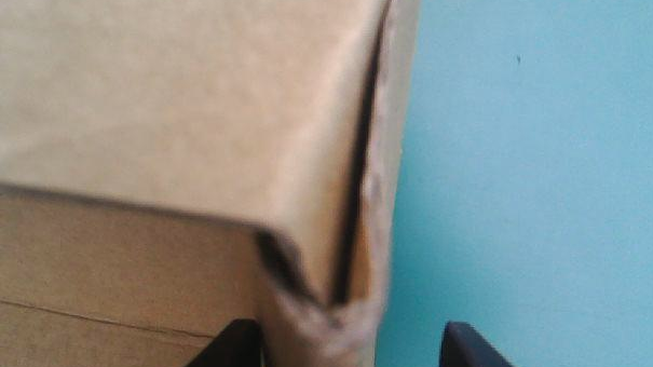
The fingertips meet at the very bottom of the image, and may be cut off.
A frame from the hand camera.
Looking down the gripper's axis, how far ahead of the tips is the smooth teal-green cover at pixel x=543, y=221 (metres)? Format: JSON -> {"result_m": 0.112}
Are you pointing at the smooth teal-green cover closely enough that the miss is under 0.04m? Format: JSON -> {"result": false}
